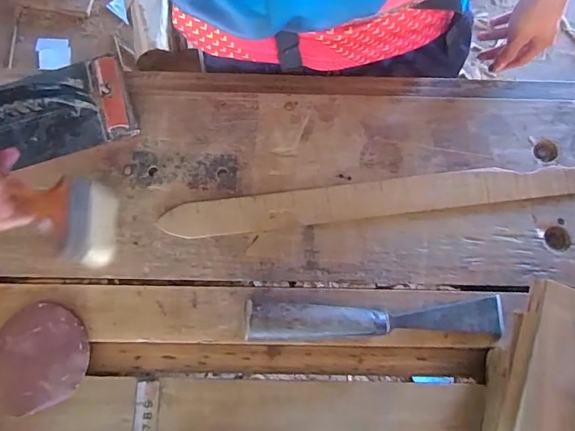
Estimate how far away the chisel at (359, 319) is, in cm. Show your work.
Opposite edges: (245, 320), (502, 316)
Actual size ≈ 24.5 cm
Apparent size = √((502 - 245)² + (320 - 316)²) = 257 px
Focal length ≈ 440 px
Depth = focal length · actual size / apparent size = 440 · 24.5 / 257 = 41.9 cm
